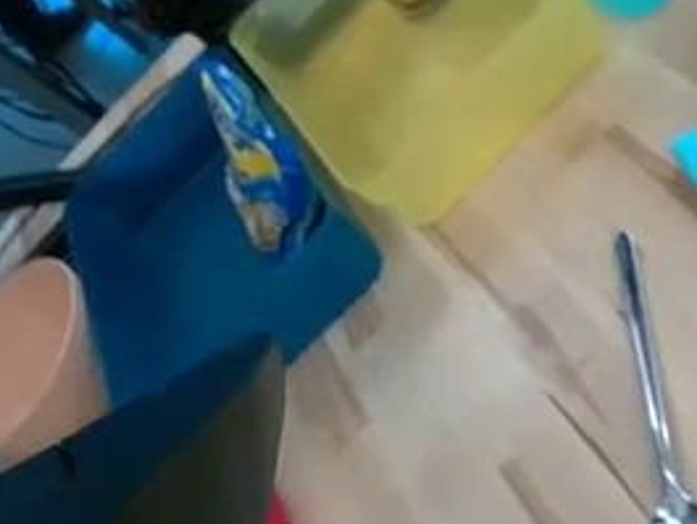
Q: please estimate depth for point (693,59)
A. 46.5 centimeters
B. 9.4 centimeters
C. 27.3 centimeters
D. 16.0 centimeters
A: A. 46.5 centimeters
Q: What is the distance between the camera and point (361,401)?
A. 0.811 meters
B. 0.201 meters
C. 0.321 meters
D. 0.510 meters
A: D. 0.510 meters
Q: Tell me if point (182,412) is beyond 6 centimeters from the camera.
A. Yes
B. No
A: A. Yes
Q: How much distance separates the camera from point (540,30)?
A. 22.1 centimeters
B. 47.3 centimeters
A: B. 47.3 centimeters
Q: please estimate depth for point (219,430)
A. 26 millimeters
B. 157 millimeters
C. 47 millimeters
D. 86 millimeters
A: D. 86 millimeters
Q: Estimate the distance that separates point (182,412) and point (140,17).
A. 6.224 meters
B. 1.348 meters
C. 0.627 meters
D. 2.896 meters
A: C. 0.627 meters
